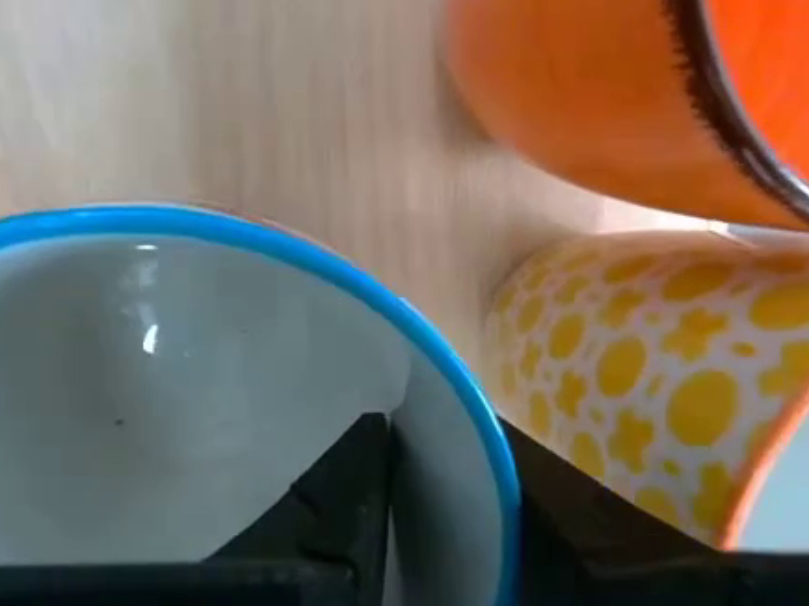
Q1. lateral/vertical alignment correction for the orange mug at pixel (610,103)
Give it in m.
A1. right 0.022 meters and up 0.057 meters

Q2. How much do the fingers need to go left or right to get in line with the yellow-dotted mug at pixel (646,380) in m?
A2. right 0.035 meters

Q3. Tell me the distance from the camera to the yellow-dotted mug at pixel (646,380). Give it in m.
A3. 0.102 meters

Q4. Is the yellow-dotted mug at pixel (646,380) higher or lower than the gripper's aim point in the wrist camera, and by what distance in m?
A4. up 0.013 meters

